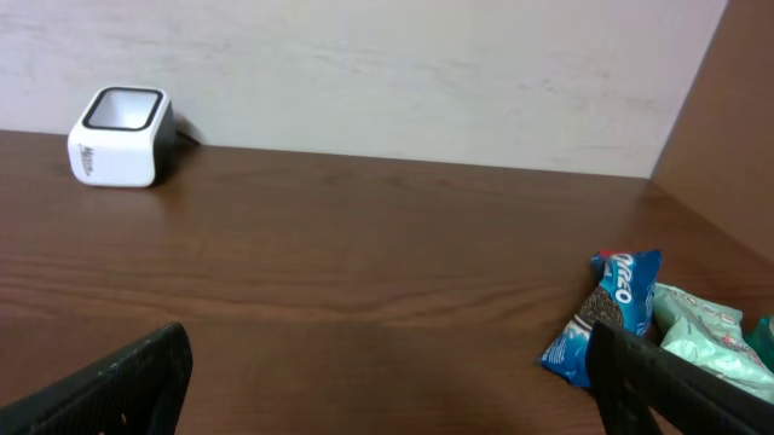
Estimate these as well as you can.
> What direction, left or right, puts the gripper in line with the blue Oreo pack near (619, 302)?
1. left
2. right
2
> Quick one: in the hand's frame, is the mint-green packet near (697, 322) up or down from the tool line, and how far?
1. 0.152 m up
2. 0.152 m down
2
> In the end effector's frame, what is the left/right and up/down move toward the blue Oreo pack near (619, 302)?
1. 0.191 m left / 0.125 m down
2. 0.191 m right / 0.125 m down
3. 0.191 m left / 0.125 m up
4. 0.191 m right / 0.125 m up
2
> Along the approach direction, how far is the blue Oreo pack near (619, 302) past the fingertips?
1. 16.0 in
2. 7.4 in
2
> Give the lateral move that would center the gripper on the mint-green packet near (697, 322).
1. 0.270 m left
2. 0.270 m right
2
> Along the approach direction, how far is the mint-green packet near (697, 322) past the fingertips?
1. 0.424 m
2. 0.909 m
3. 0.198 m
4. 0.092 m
3
